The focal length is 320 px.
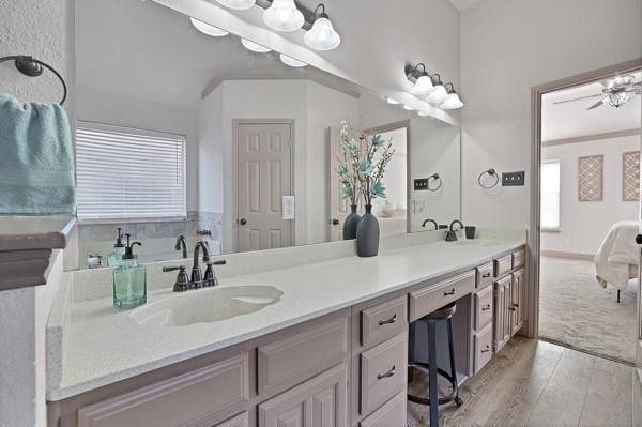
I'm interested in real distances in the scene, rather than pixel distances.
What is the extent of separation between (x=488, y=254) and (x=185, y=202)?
182 centimetres

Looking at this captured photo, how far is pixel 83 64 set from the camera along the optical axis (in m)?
1.06

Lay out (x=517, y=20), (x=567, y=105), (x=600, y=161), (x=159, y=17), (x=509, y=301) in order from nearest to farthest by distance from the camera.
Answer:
1. (x=159, y=17)
2. (x=509, y=301)
3. (x=517, y=20)
4. (x=567, y=105)
5. (x=600, y=161)

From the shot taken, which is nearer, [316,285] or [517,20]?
[316,285]

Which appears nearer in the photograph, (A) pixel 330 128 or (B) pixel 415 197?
(A) pixel 330 128

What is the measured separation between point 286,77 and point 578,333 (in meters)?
3.09

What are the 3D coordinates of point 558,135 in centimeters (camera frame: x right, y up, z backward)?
(459, 151, -621)

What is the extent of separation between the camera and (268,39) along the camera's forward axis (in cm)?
151

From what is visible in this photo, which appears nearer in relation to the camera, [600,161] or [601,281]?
[601,281]

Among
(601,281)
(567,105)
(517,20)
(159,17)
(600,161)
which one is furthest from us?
(600,161)

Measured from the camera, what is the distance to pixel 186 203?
131cm

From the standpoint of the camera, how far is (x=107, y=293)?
1.07 m

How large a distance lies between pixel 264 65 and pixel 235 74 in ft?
0.53

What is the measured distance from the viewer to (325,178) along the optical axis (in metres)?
1.78

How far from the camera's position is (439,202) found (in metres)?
2.88

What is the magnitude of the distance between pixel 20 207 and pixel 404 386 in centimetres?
139

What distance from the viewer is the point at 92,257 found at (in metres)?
1.08

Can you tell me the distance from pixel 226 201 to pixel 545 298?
394cm

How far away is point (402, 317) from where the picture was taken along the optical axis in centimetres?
131

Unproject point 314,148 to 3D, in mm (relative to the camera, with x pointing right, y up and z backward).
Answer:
(-37, 348, -1714)

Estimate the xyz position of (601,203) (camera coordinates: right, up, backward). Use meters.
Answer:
(5.16, 0.18, -5.91)

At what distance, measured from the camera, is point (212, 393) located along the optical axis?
0.75 m

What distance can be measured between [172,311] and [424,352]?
5.55 feet
